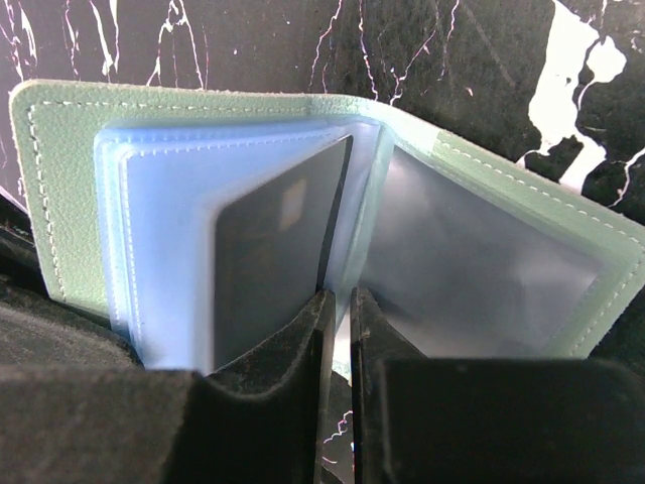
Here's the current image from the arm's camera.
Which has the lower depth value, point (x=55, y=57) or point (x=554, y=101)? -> Point (x=554, y=101)
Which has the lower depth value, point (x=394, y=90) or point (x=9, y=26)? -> Point (x=394, y=90)
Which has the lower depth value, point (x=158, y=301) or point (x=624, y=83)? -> Point (x=624, y=83)
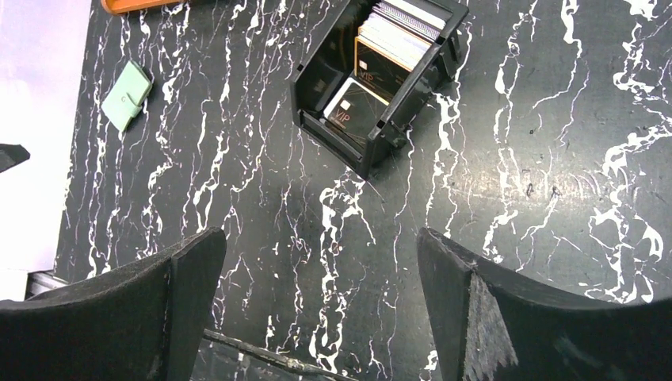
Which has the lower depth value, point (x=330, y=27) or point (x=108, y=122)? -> Point (x=330, y=27)
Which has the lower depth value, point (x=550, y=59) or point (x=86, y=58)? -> Point (x=550, y=59)
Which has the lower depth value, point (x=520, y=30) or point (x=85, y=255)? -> Point (x=520, y=30)
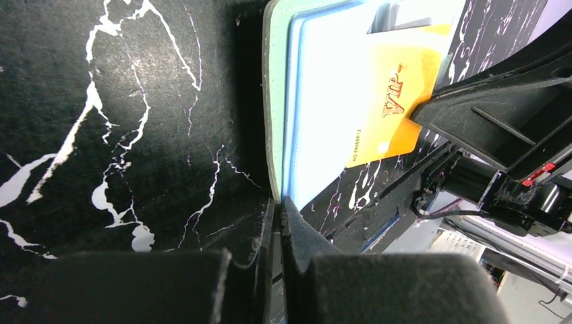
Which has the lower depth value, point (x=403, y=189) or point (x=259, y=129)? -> Point (x=259, y=129)
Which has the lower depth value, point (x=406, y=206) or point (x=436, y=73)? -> Point (x=436, y=73)
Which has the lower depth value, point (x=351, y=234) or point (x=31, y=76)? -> Point (x=31, y=76)
